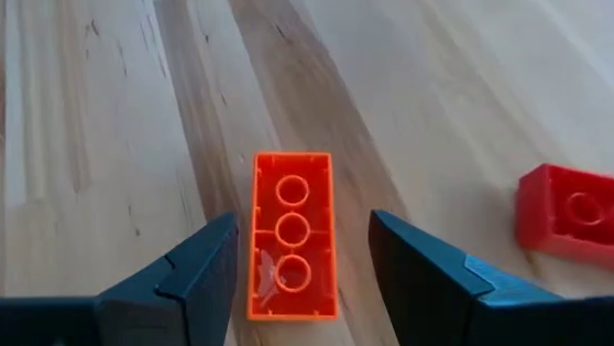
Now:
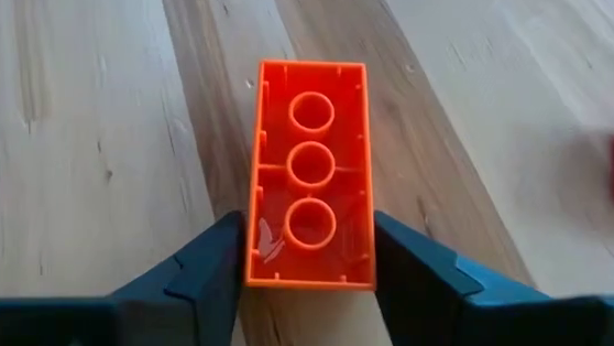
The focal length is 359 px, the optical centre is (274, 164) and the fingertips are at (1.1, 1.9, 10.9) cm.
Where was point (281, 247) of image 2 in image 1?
[272, 291]
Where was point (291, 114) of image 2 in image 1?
[277, 192]
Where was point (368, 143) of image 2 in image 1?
[332, 212]
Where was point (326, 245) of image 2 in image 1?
[304, 289]
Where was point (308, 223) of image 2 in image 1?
[291, 273]
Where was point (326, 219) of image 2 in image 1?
[303, 270]
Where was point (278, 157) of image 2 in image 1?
[269, 224]
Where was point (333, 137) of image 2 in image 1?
[308, 208]
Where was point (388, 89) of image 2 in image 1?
[347, 161]
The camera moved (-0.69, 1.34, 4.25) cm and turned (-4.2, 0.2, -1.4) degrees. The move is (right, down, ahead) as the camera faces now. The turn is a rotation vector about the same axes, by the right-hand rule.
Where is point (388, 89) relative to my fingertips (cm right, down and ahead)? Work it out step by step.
In image 1: (347, 161)
Lens distortion: small
Corrected for the turn = (347, 161) rotated by (4.2, -0.2, 1.4) degrees = (346, 136)
Parallax in y = 136 - 89 = 47 px
Pixels from centre = 136 - 164 = -28 px
Depth = (focal length · move down - pixels from centre · move ahead) / parallax = (359 · 1.34 - (-28) · 4.25) / 47 = (481.06 - (-119)) / 47 = 600.06 / 47 = 12.8 cm
Right of the camera = (x - centre x) · depth / focal length = (388 - 274) · 12.8 / 359 = 4.1 cm
Down from the camera = (y - centre y) · depth / focal length = (89 - 164) · 12.8 / 359 = -2.7 cm
Offset = (right, down, depth) - fingertips = (4.1, -2.7, 12.8) - (1.1, 1.9, 10.9) = (3.0, -4.6, 1.9) cm
Would closing now pinch that exact spot? no
